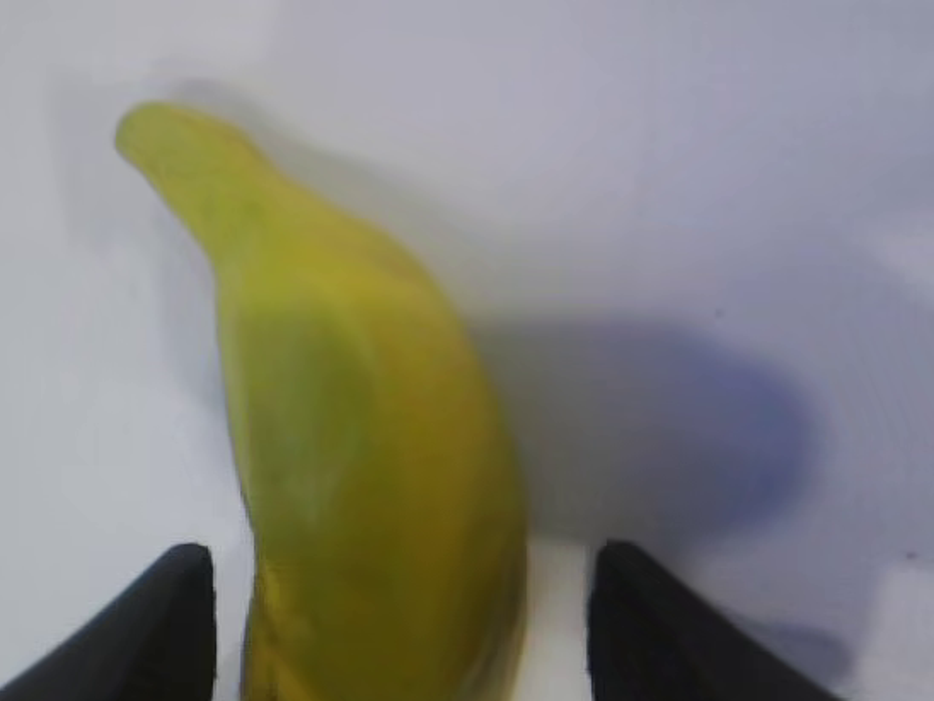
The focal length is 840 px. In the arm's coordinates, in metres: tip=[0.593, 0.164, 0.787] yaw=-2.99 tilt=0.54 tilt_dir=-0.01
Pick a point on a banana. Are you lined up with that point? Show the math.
Banana: pixel (355, 512)
Where the gripper would land: (405, 601)
Gap right in the image ~ 0.003 m
Gap up in the image ~ 0.023 m
Image right, in the arm's axes = (cos(yaw), sin(yaw)) = (cos(-2.99), sin(-2.99)) = (-0.989, -0.151)
Image up, in the arm's axes = (-sin(yaw), cos(yaw)) = (0.151, -0.989)
Move = gap right * image right + gap up * image up = 0.003 * (-0.989, -0.151) + 0.023 * (0.151, -0.989) = (0.001, -0.023) m
Target = tip + move = (0.593, 0.164) + (0.001, -0.023) = (0.594, 0.141) m
Length of the move = sqrt(0.001**2 + (-0.023)**2) = 0.023 m
Lined up (within 0.02 m)? 0.023 >= 0.02, so no
